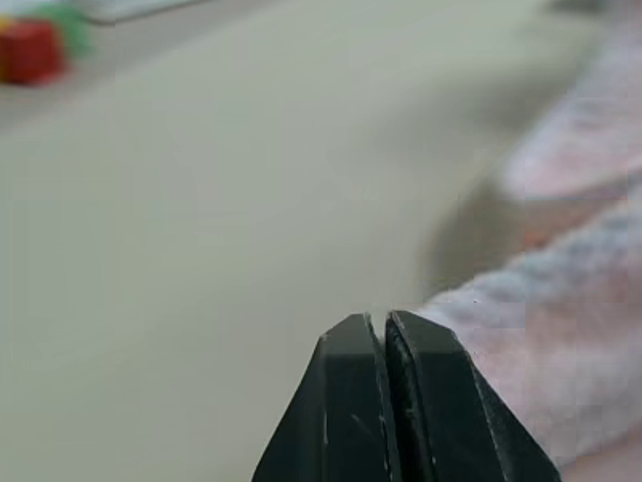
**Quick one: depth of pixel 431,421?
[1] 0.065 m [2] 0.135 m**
[1] 0.065 m

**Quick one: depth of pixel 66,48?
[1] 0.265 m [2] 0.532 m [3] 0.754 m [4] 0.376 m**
[2] 0.532 m

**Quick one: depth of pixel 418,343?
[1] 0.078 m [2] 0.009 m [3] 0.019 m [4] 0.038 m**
[1] 0.078 m

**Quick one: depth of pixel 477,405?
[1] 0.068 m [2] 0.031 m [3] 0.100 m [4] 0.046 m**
[1] 0.068 m

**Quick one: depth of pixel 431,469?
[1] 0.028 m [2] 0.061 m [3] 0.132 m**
[2] 0.061 m

